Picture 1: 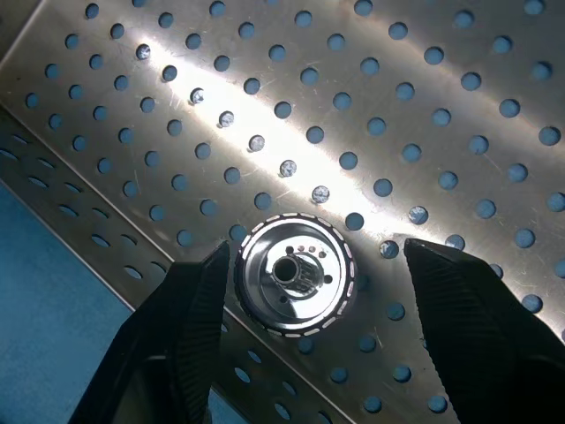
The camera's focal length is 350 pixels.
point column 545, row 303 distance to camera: 0.123m.
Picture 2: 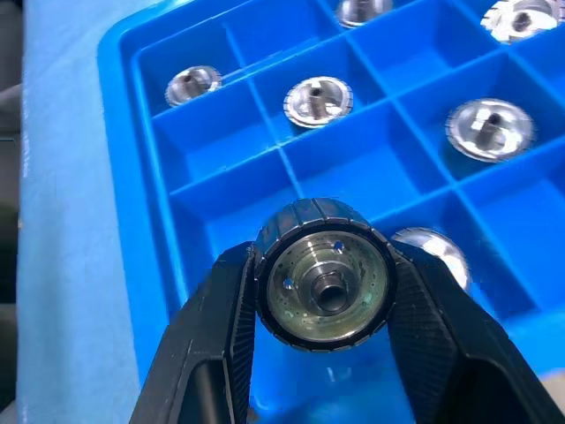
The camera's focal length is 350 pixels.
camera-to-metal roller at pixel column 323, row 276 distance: 0.080m.
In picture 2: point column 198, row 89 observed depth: 0.202m.
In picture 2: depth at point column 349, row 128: 0.160m.
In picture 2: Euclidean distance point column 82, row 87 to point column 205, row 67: 0.135m.
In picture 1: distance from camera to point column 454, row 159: 0.128m.
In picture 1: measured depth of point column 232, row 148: 0.139m.
